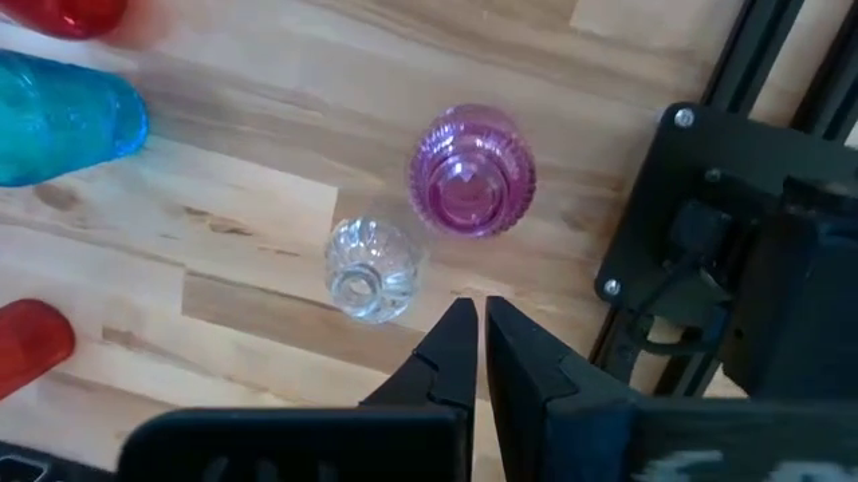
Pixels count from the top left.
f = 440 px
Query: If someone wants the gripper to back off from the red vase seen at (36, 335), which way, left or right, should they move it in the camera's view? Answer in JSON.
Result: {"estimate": "right"}
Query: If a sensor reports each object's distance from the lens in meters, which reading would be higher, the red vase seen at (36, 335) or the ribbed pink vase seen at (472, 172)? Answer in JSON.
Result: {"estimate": "the red vase"}
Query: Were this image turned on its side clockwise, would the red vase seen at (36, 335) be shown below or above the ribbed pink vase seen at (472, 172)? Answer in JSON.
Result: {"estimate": "above"}
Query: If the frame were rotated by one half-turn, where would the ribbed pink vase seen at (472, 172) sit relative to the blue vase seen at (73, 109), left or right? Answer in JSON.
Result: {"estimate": "left"}
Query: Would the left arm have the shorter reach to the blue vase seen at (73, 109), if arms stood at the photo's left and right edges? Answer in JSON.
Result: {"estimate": "yes"}
